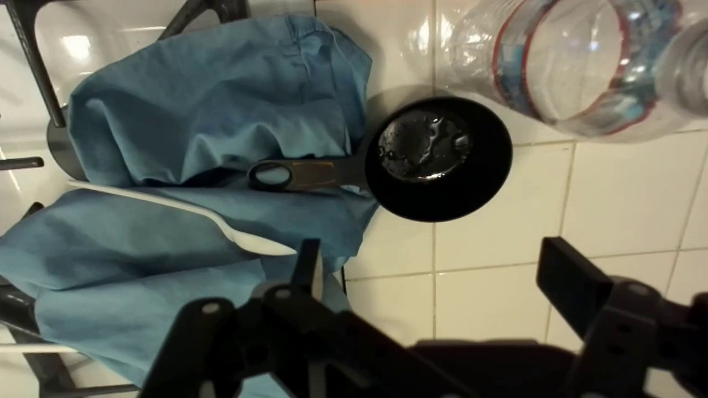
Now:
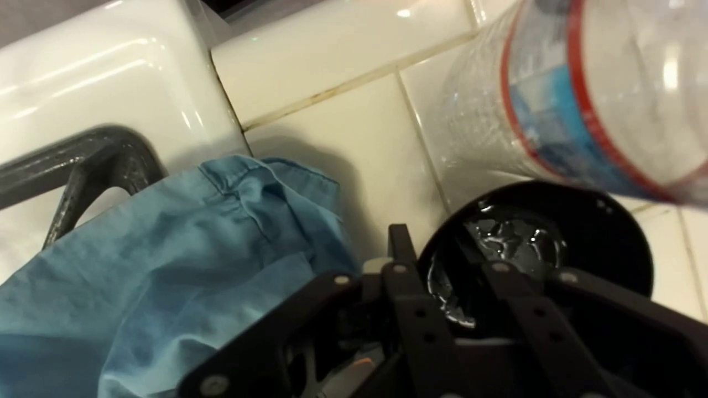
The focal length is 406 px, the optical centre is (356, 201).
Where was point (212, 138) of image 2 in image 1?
out of view
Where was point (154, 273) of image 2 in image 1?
[225, 83]
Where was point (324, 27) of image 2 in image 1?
out of view
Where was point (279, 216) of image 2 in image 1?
[322, 70]
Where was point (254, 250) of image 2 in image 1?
[299, 89]
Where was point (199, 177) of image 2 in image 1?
[283, 24]
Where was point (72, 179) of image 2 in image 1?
out of view
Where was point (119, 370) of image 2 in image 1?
[209, 134]
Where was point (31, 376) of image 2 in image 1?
[140, 123]
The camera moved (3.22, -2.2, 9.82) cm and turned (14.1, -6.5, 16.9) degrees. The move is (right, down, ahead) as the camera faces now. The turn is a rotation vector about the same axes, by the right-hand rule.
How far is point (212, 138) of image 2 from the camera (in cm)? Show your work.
Same point in image 1: out of view, so can't triangulate
Depth by eye ≈ 19.9 cm
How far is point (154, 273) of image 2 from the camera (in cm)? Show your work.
Same point in image 1: (225, 83)
Lens distortion: small
With the camera's turn undone = (225, 83) rotated by (-14.1, 6.5, -16.9) degrees = (264, 220)
Shift in x = 264 − 154 = 110 px
Pixels from centre = 264 − 356 = -92 px
Depth = (focal length × move right − pixels from centre × move ahead) / shift = (406 × 3.22 − (-92) × 9.82) / 110 = (1307.32 − (-903.44)) / 110 = 2210.76 / 110 = 20.1 cm
